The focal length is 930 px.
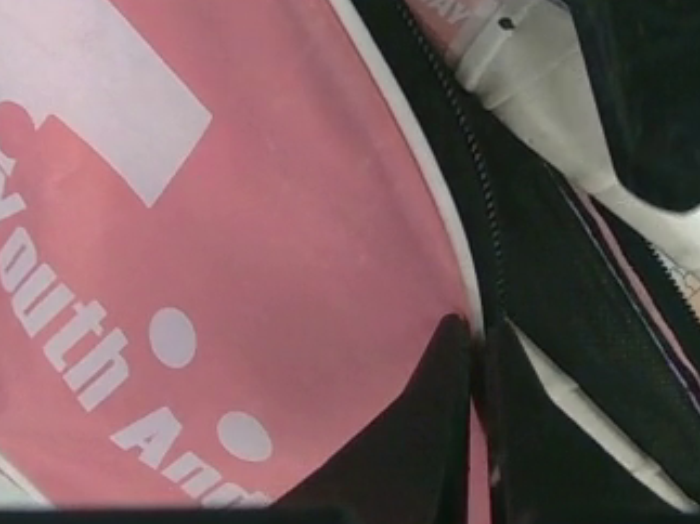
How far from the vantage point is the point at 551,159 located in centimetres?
17.7

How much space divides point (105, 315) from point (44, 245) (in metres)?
0.02

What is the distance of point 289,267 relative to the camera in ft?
0.64

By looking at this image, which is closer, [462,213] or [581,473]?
[581,473]

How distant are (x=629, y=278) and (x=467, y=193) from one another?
2.09 inches

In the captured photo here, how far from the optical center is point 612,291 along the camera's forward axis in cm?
19.7

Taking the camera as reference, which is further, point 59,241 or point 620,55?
point 59,241

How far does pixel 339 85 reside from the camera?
0.18 meters

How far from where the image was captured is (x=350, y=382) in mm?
196

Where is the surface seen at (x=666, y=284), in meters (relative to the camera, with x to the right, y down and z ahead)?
(0.069, 0.005, 0.195)

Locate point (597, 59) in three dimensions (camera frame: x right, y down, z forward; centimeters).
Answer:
(3.4, -2.8, 12.2)

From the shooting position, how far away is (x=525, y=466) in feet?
0.29

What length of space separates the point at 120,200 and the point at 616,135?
11.6 centimetres

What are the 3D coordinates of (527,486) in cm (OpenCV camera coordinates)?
(1.6, 2.0, 8.2)

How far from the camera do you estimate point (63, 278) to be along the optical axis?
8.63 inches

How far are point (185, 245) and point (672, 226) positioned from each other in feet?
0.33

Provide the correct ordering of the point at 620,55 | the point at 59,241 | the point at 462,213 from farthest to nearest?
the point at 59,241 > the point at 462,213 > the point at 620,55

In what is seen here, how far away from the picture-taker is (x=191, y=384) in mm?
213

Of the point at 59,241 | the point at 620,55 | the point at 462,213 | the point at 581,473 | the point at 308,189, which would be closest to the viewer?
the point at 581,473

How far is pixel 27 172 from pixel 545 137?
0.379ft

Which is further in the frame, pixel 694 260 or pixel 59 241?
pixel 59 241

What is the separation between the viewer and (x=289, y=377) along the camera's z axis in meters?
0.20

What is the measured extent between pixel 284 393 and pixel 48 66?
0.283 feet
